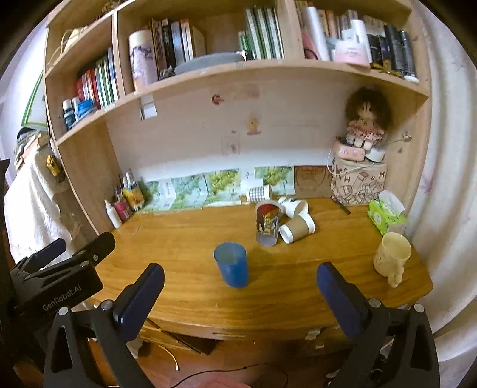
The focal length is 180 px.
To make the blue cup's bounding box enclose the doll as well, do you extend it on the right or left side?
Right
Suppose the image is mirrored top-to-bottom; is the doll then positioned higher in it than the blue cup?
No
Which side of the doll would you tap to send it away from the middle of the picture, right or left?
Left
